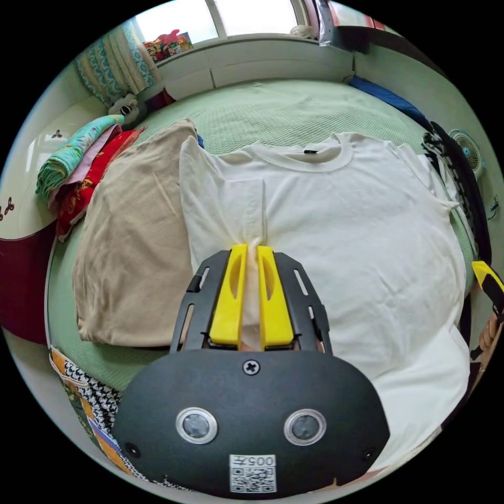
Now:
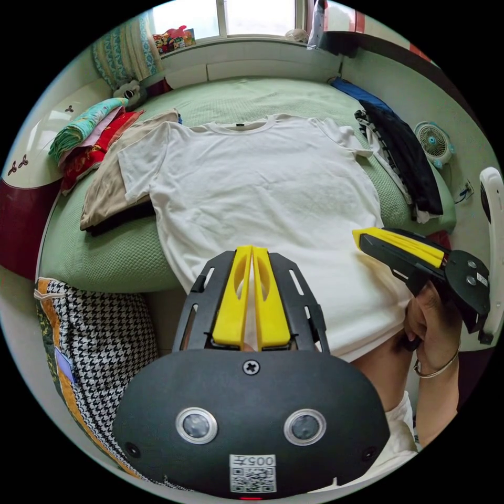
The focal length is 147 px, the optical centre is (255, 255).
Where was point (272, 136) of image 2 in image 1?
[363, 177]
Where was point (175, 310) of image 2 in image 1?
hidden
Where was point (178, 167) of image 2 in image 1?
hidden
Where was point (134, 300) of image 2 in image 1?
hidden
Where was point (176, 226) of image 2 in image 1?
hidden
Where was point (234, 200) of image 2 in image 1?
[348, 332]
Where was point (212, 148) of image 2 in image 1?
[280, 203]
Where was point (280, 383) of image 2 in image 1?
on the gripper
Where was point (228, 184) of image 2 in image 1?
[334, 300]
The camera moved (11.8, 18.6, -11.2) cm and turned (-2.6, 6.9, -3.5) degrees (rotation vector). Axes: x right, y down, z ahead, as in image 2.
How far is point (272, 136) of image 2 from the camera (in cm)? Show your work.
In image 1: (363, 177)
Lens distortion: too large to triangulate
Estimated depth ≈ 31.2 cm
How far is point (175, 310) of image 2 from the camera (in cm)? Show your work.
In image 1: hidden, so can't triangulate
Estimated depth ≈ 61.8 cm
